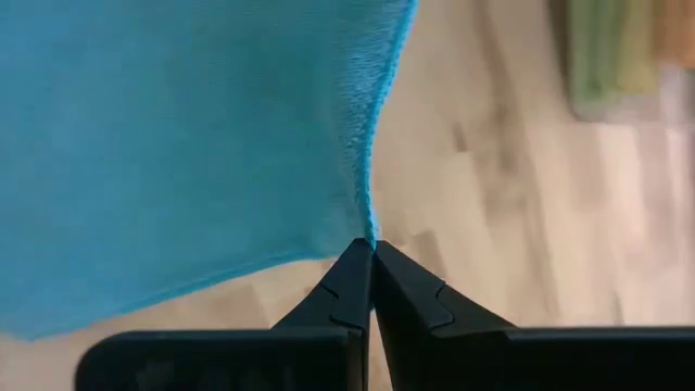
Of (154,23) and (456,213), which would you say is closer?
(154,23)

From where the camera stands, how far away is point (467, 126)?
0.838 feet

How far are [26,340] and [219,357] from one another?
0.22 m

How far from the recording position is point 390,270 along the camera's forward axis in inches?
3.31

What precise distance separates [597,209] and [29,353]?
418 mm

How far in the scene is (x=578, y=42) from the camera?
0.844 ft

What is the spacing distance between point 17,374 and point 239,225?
0.444 feet

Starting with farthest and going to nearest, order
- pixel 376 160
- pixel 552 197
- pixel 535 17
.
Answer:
pixel 552 197 → pixel 535 17 → pixel 376 160

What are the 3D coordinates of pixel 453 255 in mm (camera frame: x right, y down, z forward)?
(81, 46, 267)

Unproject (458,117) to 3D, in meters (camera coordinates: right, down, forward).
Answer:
(0.081, -0.055, 0.252)

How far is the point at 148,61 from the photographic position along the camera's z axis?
0.18 metres

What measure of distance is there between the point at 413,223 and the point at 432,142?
0.06m

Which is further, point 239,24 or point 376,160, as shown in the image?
point 376,160

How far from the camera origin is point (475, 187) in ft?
0.87

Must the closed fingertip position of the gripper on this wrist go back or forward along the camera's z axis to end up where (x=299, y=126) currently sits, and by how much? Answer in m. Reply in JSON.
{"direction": "forward", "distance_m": 0.096}

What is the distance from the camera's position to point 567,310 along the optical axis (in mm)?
317

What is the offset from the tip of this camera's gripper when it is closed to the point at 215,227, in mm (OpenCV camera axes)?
(-86, 0, 96)

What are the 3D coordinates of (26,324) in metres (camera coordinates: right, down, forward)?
(-0.166, 0.067, 0.181)

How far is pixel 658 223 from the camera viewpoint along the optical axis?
343mm

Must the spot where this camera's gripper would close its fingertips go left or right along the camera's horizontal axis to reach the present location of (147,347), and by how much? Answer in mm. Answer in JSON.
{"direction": "left", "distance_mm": 30}

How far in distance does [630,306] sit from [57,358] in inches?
18.37

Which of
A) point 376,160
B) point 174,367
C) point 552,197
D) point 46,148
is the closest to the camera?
point 174,367

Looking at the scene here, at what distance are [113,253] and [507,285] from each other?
0.28m

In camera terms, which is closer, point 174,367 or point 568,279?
point 174,367

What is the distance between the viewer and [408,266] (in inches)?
3.41

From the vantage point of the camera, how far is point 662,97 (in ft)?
1.05

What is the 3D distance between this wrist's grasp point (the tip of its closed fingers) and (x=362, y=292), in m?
0.04
